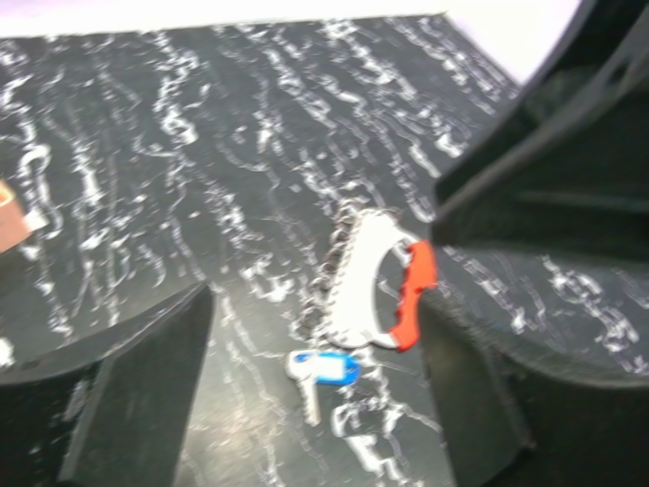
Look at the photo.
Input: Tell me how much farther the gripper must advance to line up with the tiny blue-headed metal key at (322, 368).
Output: 4.0 cm.
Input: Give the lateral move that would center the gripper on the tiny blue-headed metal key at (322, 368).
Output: Right by 0.6 cm.
